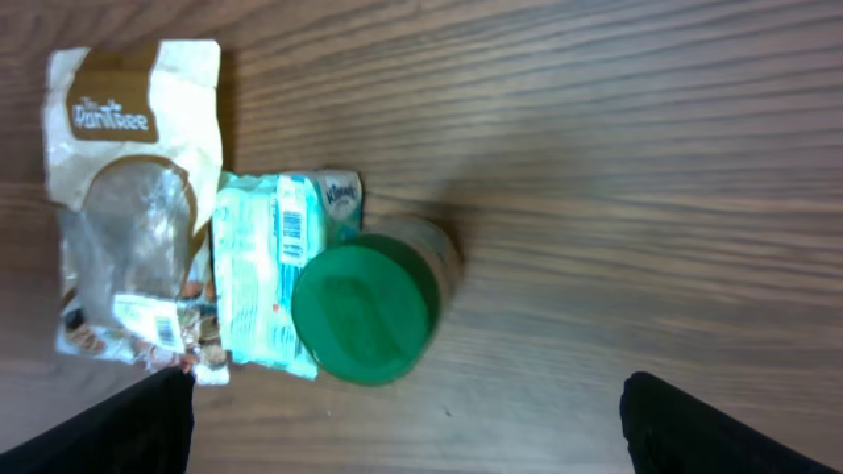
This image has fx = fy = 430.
sideways move to the green-lidded jar (inches): left: 0.8
sideways move to the teal packet at 287,215 (inches): left: 2.8
sideways move to the Pantree pouch at 133,149 (inches): left: 7.2
TCP advance needed to reach the green-lidded jar (inches): 3.4
